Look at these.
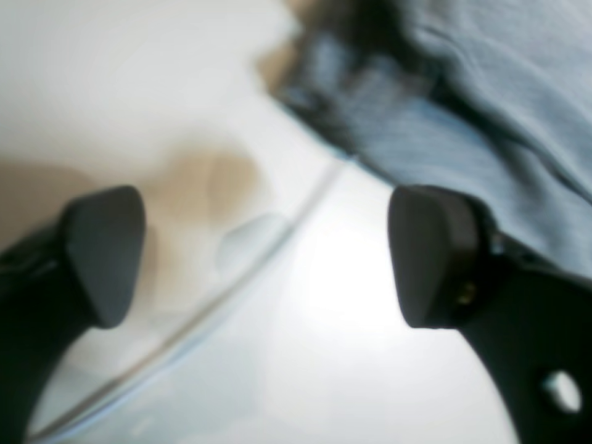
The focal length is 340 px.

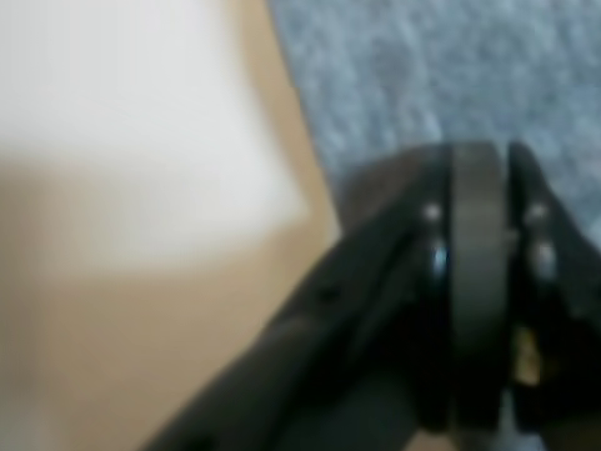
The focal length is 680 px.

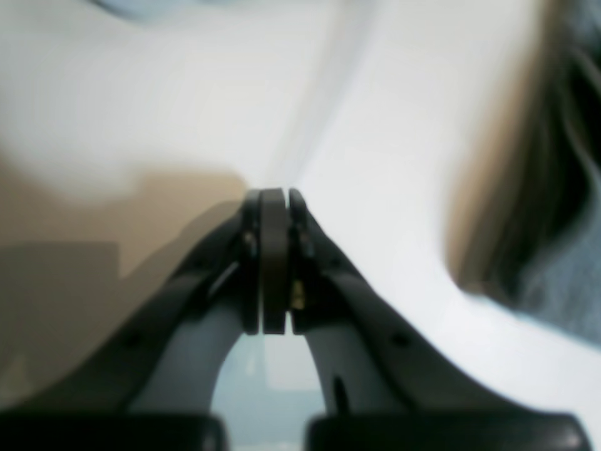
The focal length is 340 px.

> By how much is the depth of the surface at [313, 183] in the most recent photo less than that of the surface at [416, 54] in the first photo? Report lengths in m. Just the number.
0.04
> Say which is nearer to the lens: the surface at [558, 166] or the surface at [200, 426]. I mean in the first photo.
surface at [200, 426]
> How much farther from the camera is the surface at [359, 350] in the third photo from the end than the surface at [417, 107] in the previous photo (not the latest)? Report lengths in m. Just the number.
0.05
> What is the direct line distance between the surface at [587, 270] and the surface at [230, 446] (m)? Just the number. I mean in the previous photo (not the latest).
0.05
